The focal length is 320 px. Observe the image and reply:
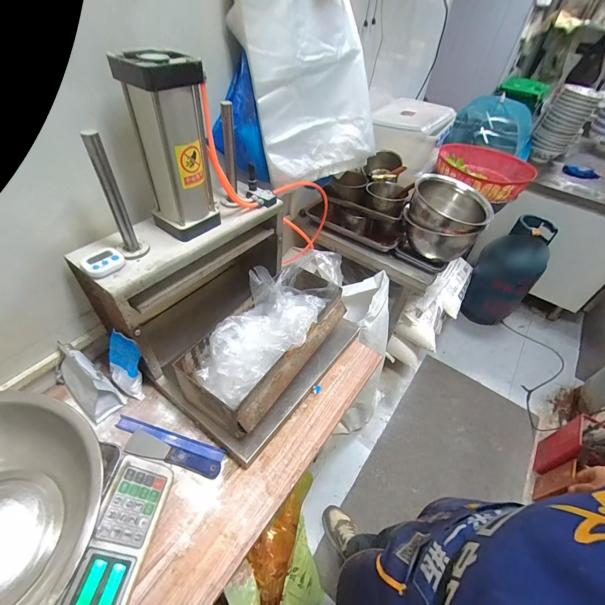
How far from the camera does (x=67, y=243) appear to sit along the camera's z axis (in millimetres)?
686

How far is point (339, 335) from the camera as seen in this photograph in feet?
3.095

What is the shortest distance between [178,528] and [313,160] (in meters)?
1.006

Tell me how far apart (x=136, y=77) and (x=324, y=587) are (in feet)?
5.077

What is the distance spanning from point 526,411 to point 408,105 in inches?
68.14

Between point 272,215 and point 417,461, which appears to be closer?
point 272,215

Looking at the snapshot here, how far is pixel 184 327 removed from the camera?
909mm

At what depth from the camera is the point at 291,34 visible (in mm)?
781

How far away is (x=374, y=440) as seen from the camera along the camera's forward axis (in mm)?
1572

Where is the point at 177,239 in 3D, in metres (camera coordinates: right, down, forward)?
(-0.278, -0.140, 0.714)

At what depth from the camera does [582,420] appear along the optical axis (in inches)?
54.72

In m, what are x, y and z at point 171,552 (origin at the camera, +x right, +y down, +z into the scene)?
(-0.243, 0.462, 0.593)

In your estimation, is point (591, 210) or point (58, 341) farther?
point (591, 210)

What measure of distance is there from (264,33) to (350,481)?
1.598m

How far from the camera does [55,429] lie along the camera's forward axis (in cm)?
57.0

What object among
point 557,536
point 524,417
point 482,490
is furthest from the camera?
point 524,417

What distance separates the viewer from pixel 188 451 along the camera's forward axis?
0.708 metres

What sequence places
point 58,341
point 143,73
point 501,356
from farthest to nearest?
1. point 501,356
2. point 58,341
3. point 143,73

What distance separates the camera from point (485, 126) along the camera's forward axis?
2.140 metres

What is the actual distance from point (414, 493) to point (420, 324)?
744mm

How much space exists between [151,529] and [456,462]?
141.6 cm

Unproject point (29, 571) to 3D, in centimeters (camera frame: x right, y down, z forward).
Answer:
(-41.7, 41.1, 48.9)

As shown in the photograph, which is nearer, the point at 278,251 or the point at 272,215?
the point at 272,215
